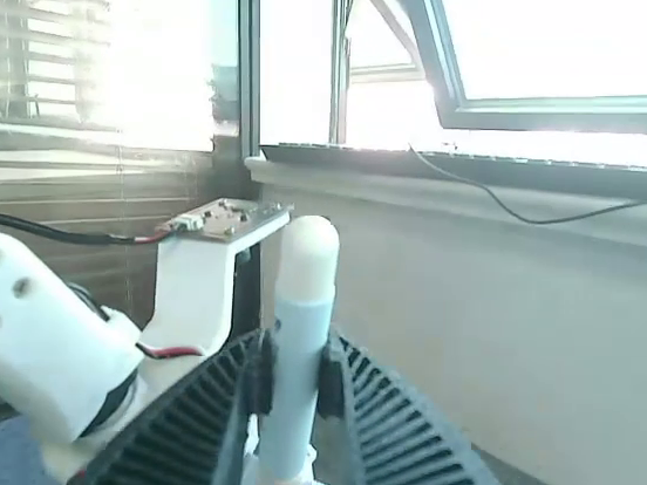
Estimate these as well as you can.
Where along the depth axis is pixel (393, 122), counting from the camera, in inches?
49.9

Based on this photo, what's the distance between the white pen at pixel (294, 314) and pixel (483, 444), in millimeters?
512

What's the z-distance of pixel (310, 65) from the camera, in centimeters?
79.2

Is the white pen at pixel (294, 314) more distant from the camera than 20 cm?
no

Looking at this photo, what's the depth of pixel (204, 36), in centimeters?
69.6

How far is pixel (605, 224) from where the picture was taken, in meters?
0.392

